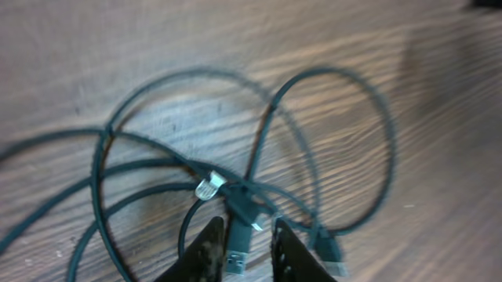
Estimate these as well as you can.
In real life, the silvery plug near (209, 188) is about 0.7 inches long.
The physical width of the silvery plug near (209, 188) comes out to 0.4 inches.
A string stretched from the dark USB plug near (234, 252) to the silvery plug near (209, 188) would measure 1.5 inches.
